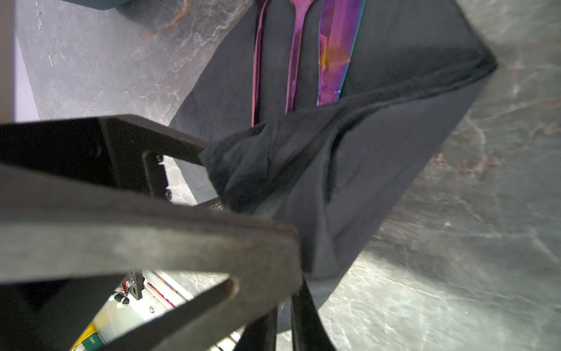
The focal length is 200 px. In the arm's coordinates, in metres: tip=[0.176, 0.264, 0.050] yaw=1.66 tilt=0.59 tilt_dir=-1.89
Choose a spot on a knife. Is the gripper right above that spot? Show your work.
Knife: at (342, 12)
Spot straight below the gripper: (313, 239)
Gap right in the image ≈ 0.010 m
Gap up in the image ≈ 0.116 m
Image right, in the arm's axes = (cos(yaw), sin(yaw)) = (cos(1.66), sin(1.66)) = (-0.089, 0.996)
Image up, in the arm's axes = (-sin(yaw), cos(yaw)) = (-0.996, -0.089)
Move = gap right × image right + gap up × image up = 0.010 × (-0.089, 0.996) + 0.116 × (-0.996, -0.089) = (-0.116, 0.000) m
Goal = tip + move = (0.176, 0.264) + (-0.116, 0.000) = (0.060, 0.264) m
Distance to move = √((-0.116)² + 0.000²) = 0.116 m
Lined up (within 0.02 m)? 0.116 ≥ 0.02, so no
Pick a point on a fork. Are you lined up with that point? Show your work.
Fork: at (297, 37)
Spot straight below the gripper: (313, 239)
Gap right in the image ≈ -0.012 m
Gap up in the image ≈ 0.110 m
Image right, in the arm's axes = (cos(yaw), sin(yaw)) = (cos(1.66), sin(1.66)) = (-0.089, 0.996)
Image up, in the arm's axes = (-sin(yaw), cos(yaw)) = (-0.996, -0.089)
Move = gap right × image right + gap up × image up = -0.012 × (-0.089, 0.996) + 0.110 × (-0.996, -0.089) = (-0.108, -0.022) m
Goal = tip + move = (0.176, 0.264) + (-0.108, -0.022) = (0.068, 0.242) m
Distance to move = √((-0.108)² + (-0.022)²) = 0.110 m
Lined up (within 0.02 m)? 0.110 ≥ 0.02, so no
